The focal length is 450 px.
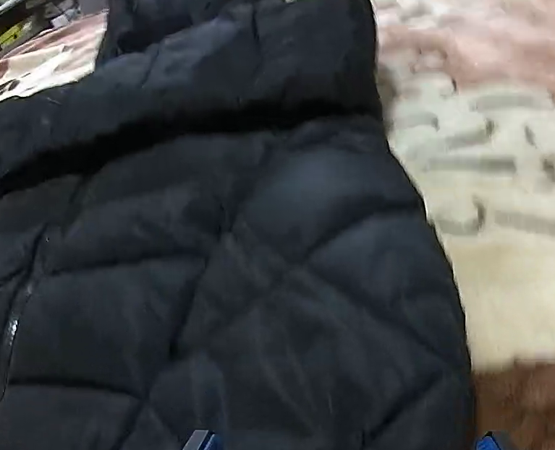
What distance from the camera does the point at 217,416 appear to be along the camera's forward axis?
0.172 m

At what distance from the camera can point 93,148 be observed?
1.173ft

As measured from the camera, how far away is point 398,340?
163 mm

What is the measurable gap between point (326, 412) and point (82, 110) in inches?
13.48

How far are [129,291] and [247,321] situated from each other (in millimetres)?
75

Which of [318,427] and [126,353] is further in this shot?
[126,353]

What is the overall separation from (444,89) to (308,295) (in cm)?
26.5

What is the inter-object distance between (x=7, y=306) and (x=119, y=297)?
3.84 inches

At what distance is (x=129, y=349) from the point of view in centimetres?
20.8

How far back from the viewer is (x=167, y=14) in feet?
1.918

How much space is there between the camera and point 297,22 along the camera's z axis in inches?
13.85

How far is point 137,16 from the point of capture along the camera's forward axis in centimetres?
56.0

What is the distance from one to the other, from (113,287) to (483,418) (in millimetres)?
202

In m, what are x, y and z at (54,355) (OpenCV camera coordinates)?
(-0.125, 0.064, 0.216)

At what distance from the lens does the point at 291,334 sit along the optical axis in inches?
7.22

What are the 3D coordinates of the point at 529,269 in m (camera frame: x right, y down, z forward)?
(0.135, 0.020, 0.213)

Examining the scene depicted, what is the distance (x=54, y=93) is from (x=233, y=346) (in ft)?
1.175

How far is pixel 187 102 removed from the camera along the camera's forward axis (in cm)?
33.5

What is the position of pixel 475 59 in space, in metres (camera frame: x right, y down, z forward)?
(0.185, -0.174, 0.391)

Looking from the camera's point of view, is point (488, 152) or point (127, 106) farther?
point (127, 106)

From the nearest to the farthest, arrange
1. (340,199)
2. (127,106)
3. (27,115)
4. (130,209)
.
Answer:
(340,199) < (130,209) < (127,106) < (27,115)

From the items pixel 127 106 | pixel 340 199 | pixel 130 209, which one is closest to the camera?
pixel 340 199

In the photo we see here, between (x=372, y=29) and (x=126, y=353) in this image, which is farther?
(x=372, y=29)
